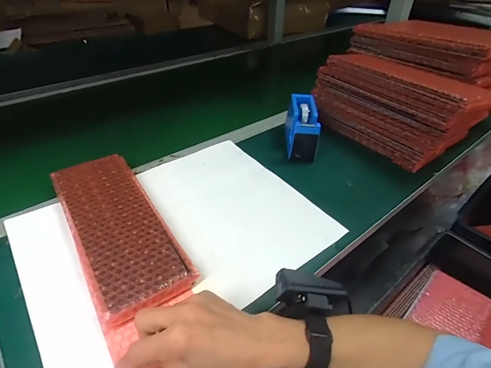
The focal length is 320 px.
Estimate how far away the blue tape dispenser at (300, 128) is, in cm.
60.8
